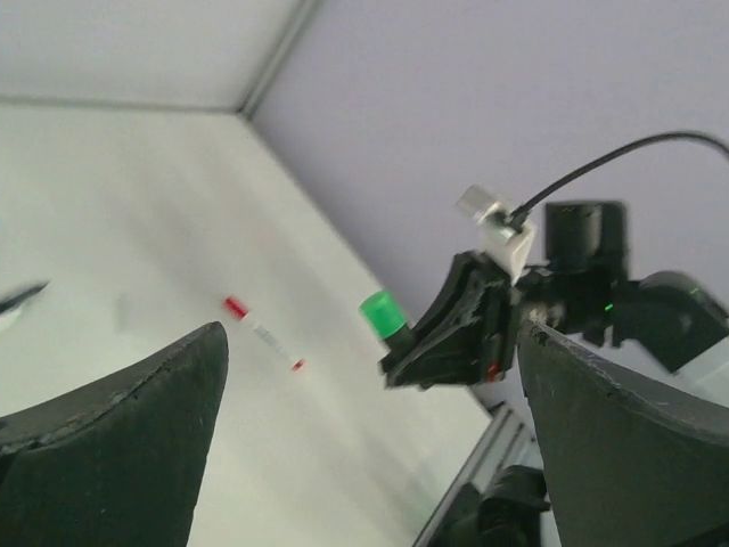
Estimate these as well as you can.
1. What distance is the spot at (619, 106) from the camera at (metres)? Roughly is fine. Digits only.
0.66
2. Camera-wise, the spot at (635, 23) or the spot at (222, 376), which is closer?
spot at (222, 376)
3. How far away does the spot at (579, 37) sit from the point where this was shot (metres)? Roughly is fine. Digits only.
0.66
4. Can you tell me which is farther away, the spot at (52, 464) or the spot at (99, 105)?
spot at (99, 105)
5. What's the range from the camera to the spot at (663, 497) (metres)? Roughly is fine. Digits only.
0.07
